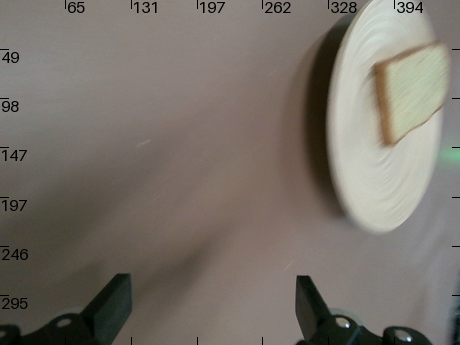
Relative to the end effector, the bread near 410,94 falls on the right.
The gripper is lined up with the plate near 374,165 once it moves 20 centimetres right and 6 centimetres up.
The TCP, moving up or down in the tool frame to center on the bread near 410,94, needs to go 15 centimetres up.
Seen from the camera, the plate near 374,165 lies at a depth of 36 centimetres.
